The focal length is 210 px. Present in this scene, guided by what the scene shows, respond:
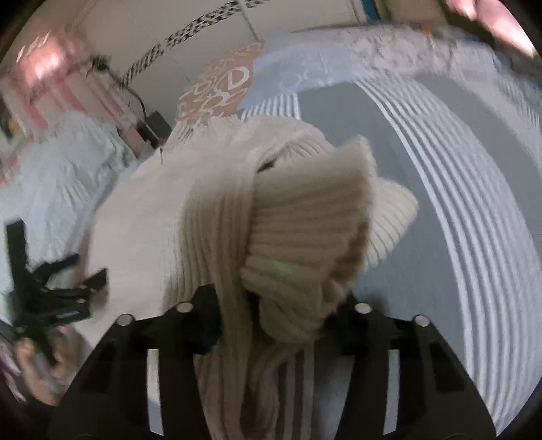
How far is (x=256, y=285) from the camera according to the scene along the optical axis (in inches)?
3.50

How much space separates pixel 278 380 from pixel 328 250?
8.3cm

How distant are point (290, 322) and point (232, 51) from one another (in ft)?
5.98

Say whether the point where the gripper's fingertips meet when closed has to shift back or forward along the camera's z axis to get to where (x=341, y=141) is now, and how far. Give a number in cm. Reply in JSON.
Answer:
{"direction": "forward", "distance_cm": 5.1}

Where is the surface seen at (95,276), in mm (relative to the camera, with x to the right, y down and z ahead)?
(-205, 70, 173)

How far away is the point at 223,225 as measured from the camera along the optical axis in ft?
0.36

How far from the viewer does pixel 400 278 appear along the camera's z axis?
101 millimetres

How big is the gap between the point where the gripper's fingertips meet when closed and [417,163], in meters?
0.14

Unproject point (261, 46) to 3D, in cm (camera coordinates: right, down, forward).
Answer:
(-6.4, -117.4, 108.6)

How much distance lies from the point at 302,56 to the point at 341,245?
37.70 inches

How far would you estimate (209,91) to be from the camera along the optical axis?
0.99m

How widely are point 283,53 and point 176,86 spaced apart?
174.0 cm

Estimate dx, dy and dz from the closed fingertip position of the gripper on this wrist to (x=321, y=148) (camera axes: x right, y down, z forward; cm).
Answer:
(4.0, -9.2, 3.1)

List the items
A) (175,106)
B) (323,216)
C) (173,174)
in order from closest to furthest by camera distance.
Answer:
(323,216), (173,174), (175,106)

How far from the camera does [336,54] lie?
0.62 metres

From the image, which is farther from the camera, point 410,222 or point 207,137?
point 207,137

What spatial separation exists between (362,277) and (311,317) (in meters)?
0.05

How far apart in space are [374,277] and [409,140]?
0.13 metres

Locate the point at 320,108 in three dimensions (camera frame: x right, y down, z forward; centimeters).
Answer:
(6.0, -13.1, 22.6)

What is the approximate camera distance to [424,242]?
105 mm

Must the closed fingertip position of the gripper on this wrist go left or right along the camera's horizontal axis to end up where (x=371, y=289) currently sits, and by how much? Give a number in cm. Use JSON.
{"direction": "right", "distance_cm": 5.7}

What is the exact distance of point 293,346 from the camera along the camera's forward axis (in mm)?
95

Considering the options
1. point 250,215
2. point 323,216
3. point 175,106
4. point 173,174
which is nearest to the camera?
point 323,216

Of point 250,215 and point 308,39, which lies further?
point 308,39

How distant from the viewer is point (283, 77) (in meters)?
0.70

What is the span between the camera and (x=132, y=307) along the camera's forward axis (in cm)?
15.1

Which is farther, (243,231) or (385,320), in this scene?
(243,231)
